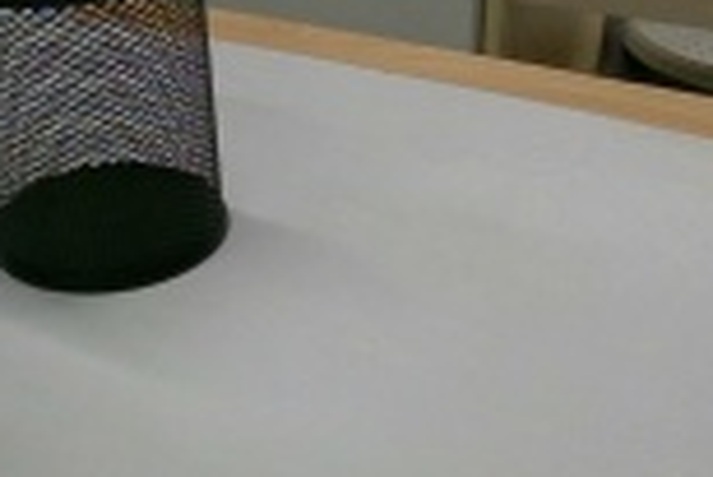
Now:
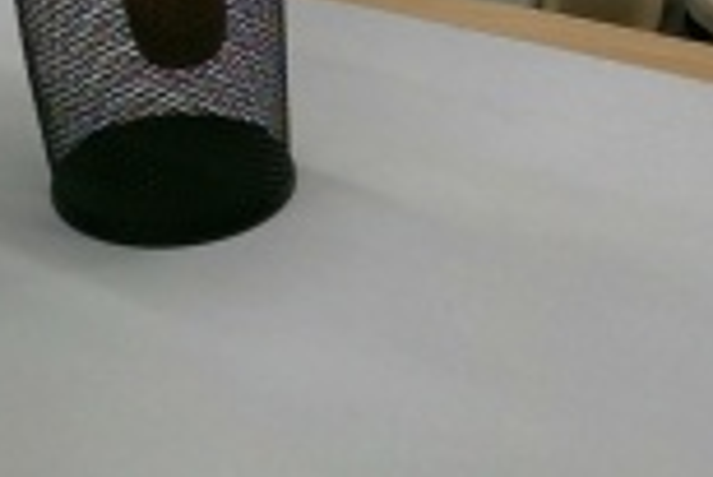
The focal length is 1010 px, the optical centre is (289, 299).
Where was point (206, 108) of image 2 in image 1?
[136, 159]
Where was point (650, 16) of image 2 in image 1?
[589, 54]
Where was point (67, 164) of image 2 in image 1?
[5, 214]
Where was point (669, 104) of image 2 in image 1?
[586, 141]
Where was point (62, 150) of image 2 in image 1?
[0, 201]
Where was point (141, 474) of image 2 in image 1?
out of view
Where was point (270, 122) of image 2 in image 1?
[202, 170]
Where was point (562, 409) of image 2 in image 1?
[481, 436]
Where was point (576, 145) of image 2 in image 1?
[498, 184]
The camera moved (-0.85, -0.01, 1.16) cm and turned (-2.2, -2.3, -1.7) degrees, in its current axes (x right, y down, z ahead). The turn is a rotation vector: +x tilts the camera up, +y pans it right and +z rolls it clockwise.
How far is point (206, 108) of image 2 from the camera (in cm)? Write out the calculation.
In image 1: (136, 159)
Lens distortion: small
Without the rotation = (136, 159) rotated by (2.2, 2.3, 1.7) degrees = (181, 116)
Disparity in x = 181 - 206 = -25 px
Pixels from centre = 181 - 289 = -108 px
Depth = (focal length * move right - pixels from centre * move ahead) / disparity = (1010 * (-0.85) - (-108) * 1.16) / (-25) = (-858.5 - (-125.28)) / (-25) = -733.22 / (-25) = 29.3 cm
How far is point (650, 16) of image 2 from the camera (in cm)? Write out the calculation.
In image 1: (589, 54)
Lens distortion: small
Without the rotation = (589, 54) rotated by (2.2, 2.3, 1.7) degrees = (645, 19)
Disparity in x = 645 - 650 = -5 px, too small to triangulate
Depth by eye ~ 193.5 cm
